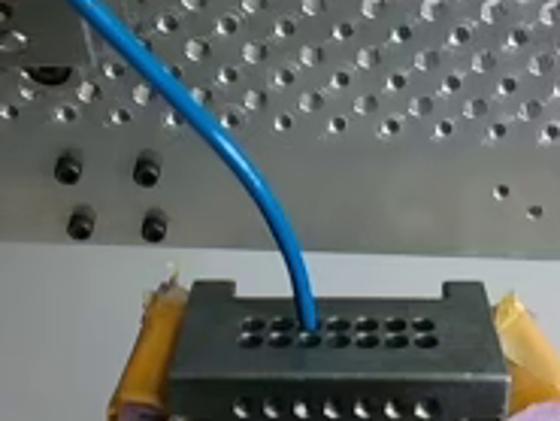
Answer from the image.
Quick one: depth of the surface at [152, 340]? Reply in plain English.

It's about 125 mm away.

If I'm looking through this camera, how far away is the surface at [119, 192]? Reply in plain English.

Roughly 368 mm.

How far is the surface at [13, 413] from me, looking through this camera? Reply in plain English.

The depth is 471 mm.

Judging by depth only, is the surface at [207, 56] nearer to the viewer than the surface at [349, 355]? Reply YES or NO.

NO

